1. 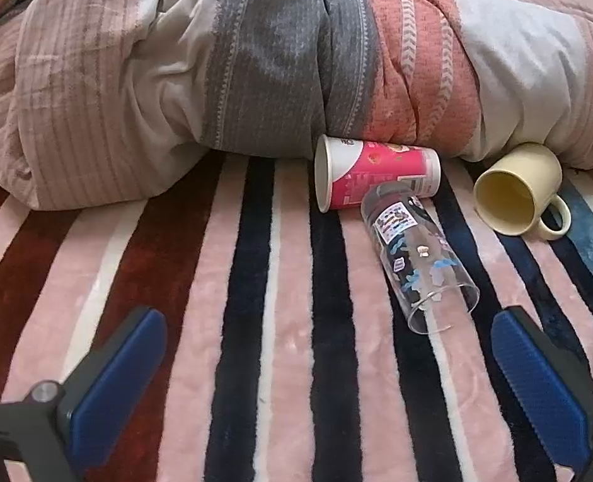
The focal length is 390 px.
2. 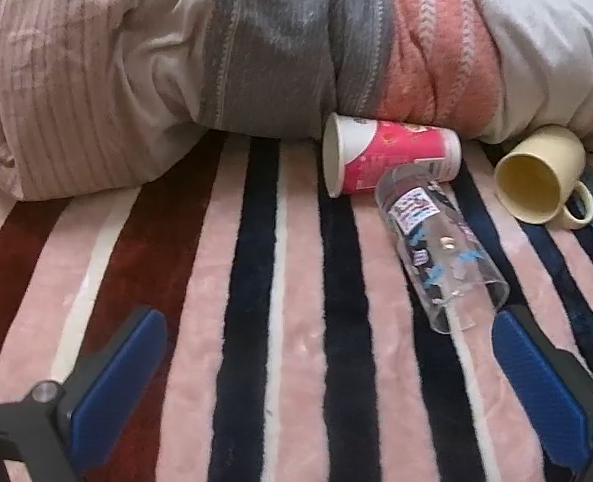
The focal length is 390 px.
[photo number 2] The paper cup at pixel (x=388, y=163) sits 331 millimeters from the camera.
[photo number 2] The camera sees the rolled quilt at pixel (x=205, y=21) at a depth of 246 millimeters.
